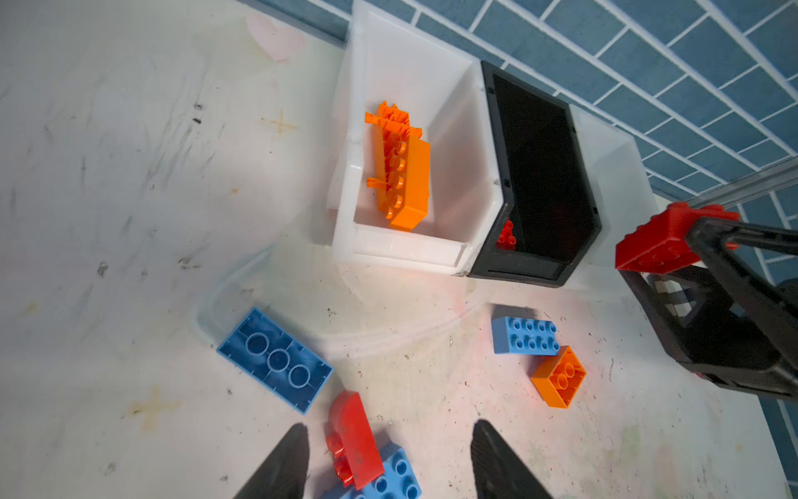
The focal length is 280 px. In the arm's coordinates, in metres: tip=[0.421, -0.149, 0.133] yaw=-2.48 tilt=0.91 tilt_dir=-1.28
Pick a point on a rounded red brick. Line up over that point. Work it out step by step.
Rounded red brick: at (351, 435)
Going straight down, the gripper lands at: (318, 402)
Gap right in the picture ≈ 0.016 m
Gap up in the picture ≈ -0.016 m
Picture right, in the arm's axes = (cos(yaw), sin(yaw)) = (cos(-2.48), sin(-2.48)) = (-0.789, -0.614)
Picture up, in the arm's axes = (-sin(yaw), cos(yaw)) = (0.614, -0.789)
Move = gap right × picture right + gap up × picture up = 0.016 × (-0.789, -0.614) + (-0.016) × (0.614, -0.789) = (-0.022, 0.003) m
New position = tip + move = (0.421, -0.149) + (-0.022, 0.003) = (0.399, -0.146) m
Distance to move = √((-0.022)² + 0.003²) = 0.022 m
Lined up to begin with (within 0.02 m)? 0.022 ≥ 0.02, so no
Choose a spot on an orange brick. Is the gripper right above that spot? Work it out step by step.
Orange brick: at (560, 378)
Going straight down, the gripper lands at: (318, 402)
Gap right in the picture ≈ 0.226 m
Gap up in the picture ≈ 0.014 m
Picture right, in the arm's axes = (cos(yaw), sin(yaw)) = (cos(-2.48), sin(-2.48)) = (-0.789, -0.614)
Picture up, in the arm's axes = (-sin(yaw), cos(yaw)) = (0.614, -0.789)
Move = gap right × picture right + gap up × picture up = 0.226 × (-0.789, -0.614) + 0.014 × (0.614, -0.789) = (-0.170, -0.150) m
New position = tip + move = (0.421, -0.149) + (-0.170, -0.150) = (0.251, -0.299) m
Distance to move = √((-0.170)² + (-0.150)²) = 0.227 m
Lined up (within 0.02 m)? 0.227 ≥ 0.02, so no
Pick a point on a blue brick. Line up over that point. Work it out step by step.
Blue brick: at (524, 335)
Going straight down, the gripper lands at: (318, 402)
Gap right in the picture ≈ 0.186 m
Gap up in the picture ≈ 0.049 m
Picture right, in the arm's axes = (cos(yaw), sin(yaw)) = (cos(-2.48), sin(-2.48)) = (-0.789, -0.614)
Picture up, in the arm's axes = (-sin(yaw), cos(yaw)) = (0.614, -0.789)
Move = gap right × picture right + gap up × picture up = 0.186 × (-0.789, -0.614) + 0.049 × (0.614, -0.789) = (-0.117, -0.153) m
New position = tip + move = (0.421, -0.149) + (-0.117, -0.153) = (0.304, -0.302) m
Distance to move = √((-0.117)² + (-0.153)²) = 0.193 m
Lined up to begin with (within 0.02 m)? 0.193 ≥ 0.02, so no
